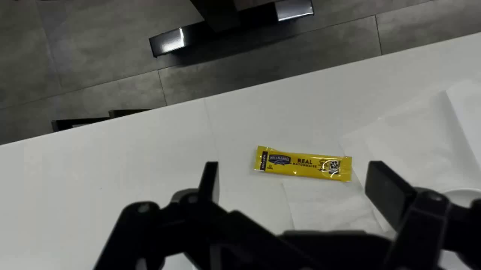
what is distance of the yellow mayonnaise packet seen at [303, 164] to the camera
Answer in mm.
313 mm
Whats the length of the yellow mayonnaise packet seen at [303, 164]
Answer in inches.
4.3 in
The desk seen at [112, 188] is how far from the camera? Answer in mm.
347 mm
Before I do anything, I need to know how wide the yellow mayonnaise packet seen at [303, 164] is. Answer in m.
0.027 m
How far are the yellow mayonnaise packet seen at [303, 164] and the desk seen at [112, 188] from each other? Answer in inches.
9.4 in
